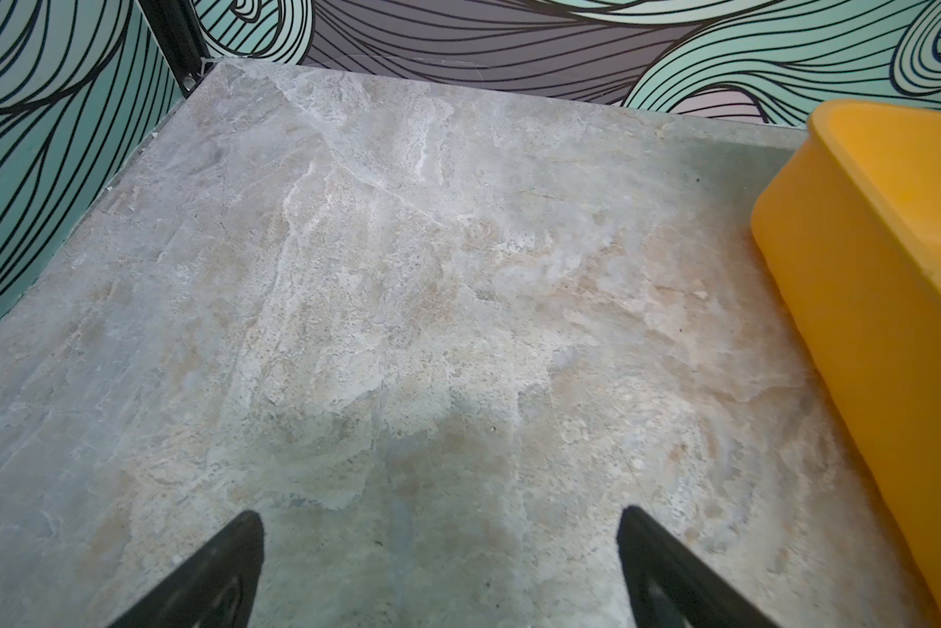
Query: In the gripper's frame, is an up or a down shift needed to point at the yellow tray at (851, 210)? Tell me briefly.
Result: Shift up.
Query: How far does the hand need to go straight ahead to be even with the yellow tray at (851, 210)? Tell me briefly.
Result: 0.115 m ahead.
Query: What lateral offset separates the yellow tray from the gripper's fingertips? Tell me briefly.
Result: It's 0.203 m to the right.
